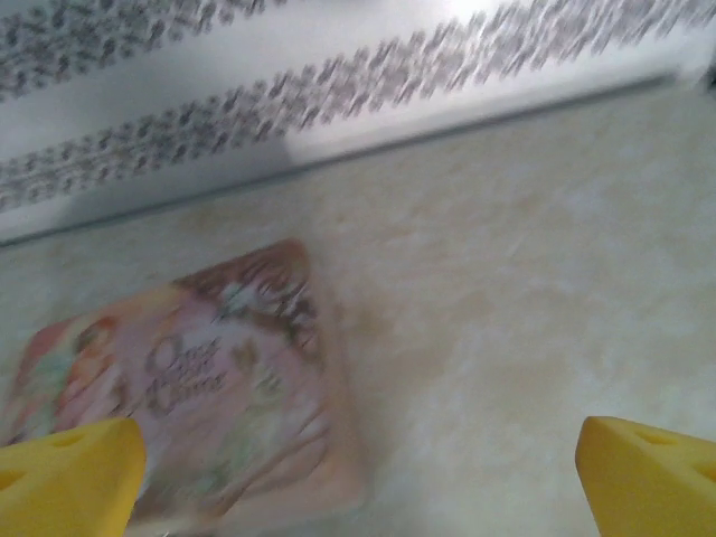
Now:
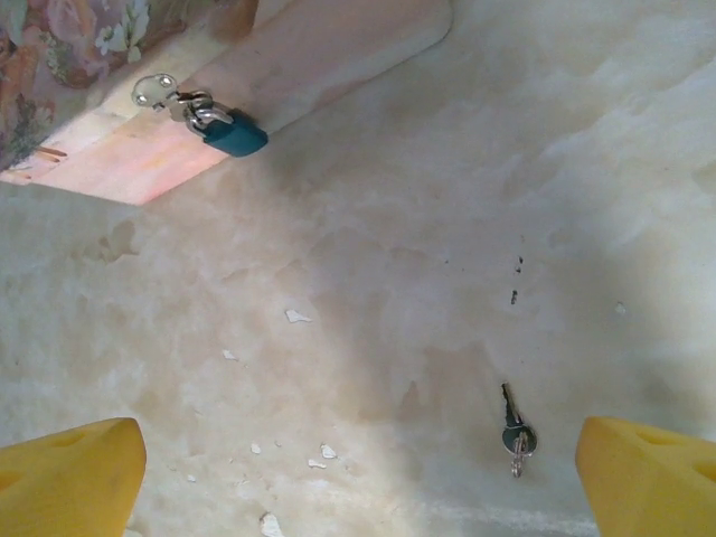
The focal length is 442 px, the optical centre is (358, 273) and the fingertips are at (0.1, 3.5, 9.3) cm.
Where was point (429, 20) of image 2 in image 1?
[354, 499]
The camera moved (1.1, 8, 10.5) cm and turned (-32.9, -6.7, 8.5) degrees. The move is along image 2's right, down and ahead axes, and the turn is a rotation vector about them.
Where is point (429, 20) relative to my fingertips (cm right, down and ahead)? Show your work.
Same point in image 1: (354, 499)
Lens distortion: small
Without the rotation = (354, 499) rotated by (32.9, 6.7, -8.5) degrees = (417, 224)
Parallax in y = 224 - 20 = 204 px
Pixels from centre = 224 - 273 = -49 px
Depth = (focal length * move down - pixels from centre * move ahead) / parallax = (442 * 8 - (-49) * 10.5) / 204 = (3536 - (-514.5)) / 204 = 4050.5 / 204 = 19.9 cm
Right of the camera = (x - centre x) * depth / focal length = (429 - 358) * 19.9 / 442 = 3.2 cm
Down from the camera = (y - centre y) * depth / focal length = (20 - 273) * 19.9 / 442 = -11.4 cm
From the fingertips = (right, down, depth) - fingertips = (3.2, -11.4, 19.9) - (0.1, 3.5, 9.3) = (3.1, -14.9, 10.6) cm
Between the fingers? no
